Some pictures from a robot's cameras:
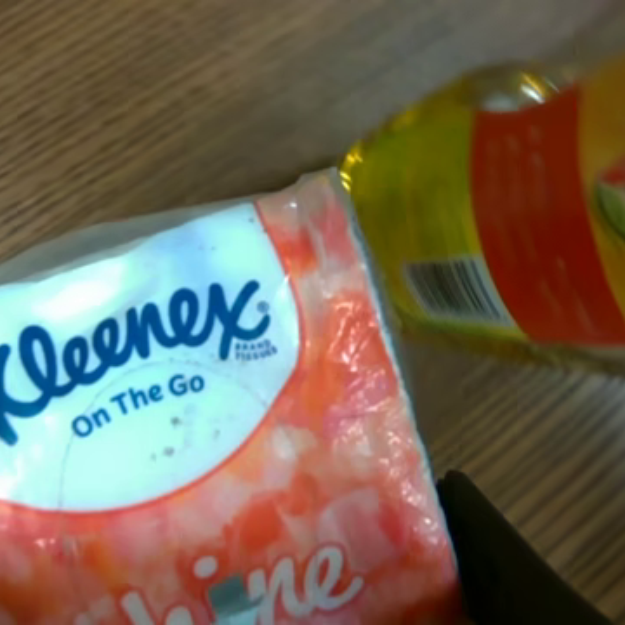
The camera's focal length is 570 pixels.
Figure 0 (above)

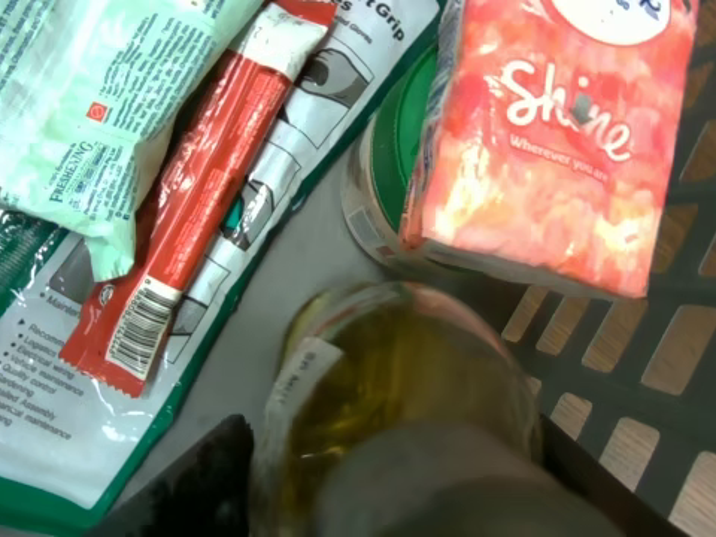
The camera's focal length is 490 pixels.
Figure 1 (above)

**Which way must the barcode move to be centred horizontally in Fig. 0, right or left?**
Left

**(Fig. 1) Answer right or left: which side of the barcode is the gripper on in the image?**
Right

